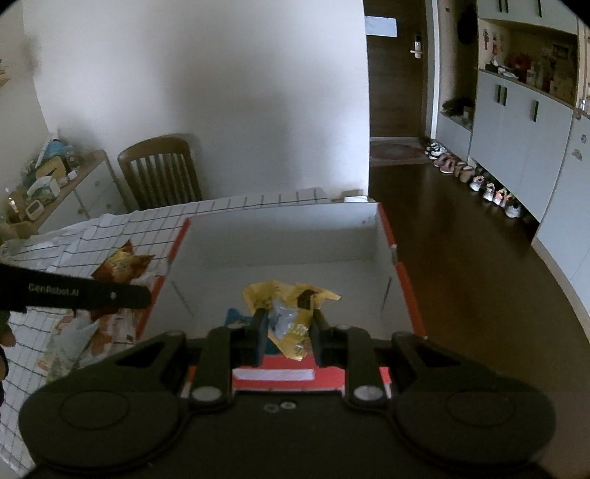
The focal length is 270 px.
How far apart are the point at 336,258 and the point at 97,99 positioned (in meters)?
1.326

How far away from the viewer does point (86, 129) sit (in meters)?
1.006

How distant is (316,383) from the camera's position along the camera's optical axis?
270mm

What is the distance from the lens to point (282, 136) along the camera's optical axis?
1.148 metres

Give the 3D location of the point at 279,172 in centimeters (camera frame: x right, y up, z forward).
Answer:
(-4.9, 37.7, 127.4)

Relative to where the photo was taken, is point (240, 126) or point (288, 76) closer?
point (288, 76)

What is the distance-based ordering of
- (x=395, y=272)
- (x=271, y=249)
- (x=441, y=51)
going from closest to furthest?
(x=395, y=272)
(x=271, y=249)
(x=441, y=51)

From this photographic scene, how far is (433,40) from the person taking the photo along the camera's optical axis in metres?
1.765

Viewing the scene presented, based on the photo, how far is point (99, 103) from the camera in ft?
3.067

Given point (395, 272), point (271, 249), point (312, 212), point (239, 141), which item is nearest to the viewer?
point (395, 272)

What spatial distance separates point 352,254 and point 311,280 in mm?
76

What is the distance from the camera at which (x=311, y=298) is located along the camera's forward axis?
137mm

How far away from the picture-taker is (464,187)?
1915 millimetres

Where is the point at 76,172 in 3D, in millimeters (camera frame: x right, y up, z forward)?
(-1006, 371, 969)

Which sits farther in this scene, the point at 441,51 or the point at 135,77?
the point at 441,51

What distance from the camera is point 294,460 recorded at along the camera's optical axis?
0.038 metres

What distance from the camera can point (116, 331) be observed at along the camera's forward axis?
1.231 feet

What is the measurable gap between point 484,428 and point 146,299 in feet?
0.582

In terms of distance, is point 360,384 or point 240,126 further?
point 240,126

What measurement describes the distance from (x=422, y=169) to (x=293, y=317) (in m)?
2.496

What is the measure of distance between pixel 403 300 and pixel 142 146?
50.27 inches

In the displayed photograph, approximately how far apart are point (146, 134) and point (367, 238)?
1.178 m

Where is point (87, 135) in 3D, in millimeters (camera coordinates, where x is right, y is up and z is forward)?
(-1035, 597, 1029)
